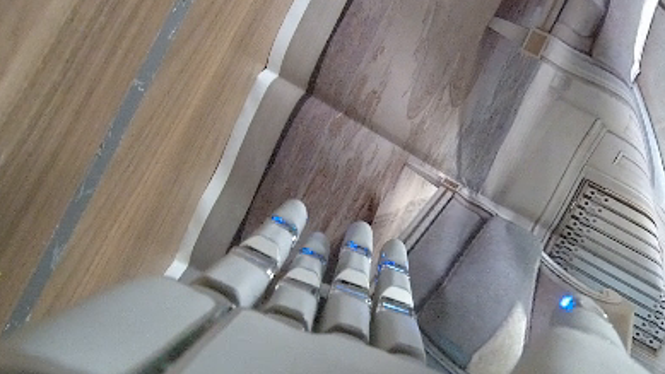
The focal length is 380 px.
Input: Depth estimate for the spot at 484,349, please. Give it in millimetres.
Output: 421 millimetres
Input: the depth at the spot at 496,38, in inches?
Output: 17.9 inches
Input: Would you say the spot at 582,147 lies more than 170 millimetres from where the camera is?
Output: yes
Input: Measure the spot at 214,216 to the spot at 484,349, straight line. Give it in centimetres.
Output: 35.9 centimetres
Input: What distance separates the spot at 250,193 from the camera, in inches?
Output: 18.7 inches
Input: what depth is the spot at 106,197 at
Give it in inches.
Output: 11.9 inches
